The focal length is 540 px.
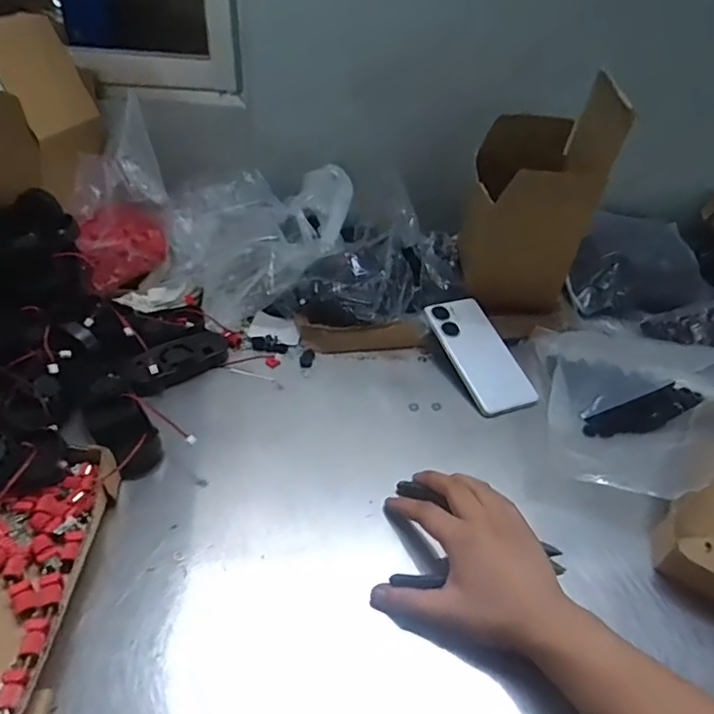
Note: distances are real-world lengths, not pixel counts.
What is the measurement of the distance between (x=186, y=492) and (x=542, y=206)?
473 mm

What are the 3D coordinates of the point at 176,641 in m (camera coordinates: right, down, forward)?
(-0.130, 0.205, 0.400)

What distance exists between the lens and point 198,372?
62.1cm

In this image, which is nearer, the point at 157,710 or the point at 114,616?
the point at 157,710

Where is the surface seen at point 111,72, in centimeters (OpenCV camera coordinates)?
(-32.5, -37.8, 72.6)

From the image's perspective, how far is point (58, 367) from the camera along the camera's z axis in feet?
1.74

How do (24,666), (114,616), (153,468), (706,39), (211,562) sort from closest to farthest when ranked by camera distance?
(24,666)
(114,616)
(211,562)
(153,468)
(706,39)

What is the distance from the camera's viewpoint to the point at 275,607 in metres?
0.42

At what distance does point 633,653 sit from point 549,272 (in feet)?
1.39

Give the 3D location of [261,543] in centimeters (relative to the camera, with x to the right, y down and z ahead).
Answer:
(-7.9, 15.5, 45.9)

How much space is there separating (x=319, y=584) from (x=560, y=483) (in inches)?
9.61

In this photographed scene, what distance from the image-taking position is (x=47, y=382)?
549 mm

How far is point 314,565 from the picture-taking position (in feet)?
1.47

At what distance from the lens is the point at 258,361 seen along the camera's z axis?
637 mm

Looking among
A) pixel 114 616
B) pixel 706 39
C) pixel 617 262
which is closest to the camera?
pixel 114 616

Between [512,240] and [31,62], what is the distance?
0.59 m

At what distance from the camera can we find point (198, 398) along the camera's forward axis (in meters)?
0.58

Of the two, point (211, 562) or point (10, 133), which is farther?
point (10, 133)

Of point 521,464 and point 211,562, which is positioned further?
point 521,464

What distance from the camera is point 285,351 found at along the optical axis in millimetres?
662

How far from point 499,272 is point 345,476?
12.92 inches

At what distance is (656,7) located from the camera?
1201 millimetres

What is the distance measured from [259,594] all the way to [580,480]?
0.999ft
